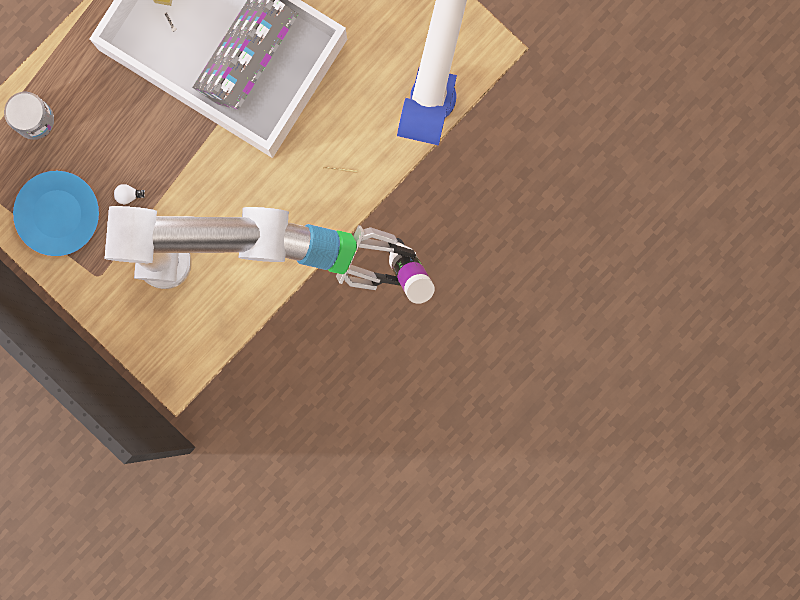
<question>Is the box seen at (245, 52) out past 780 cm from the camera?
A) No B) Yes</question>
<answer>A) No</answer>
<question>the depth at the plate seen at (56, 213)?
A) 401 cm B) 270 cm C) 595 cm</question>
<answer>A) 401 cm</answer>
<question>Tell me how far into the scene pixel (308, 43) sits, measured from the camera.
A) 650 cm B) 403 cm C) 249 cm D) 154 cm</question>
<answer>B) 403 cm</answer>
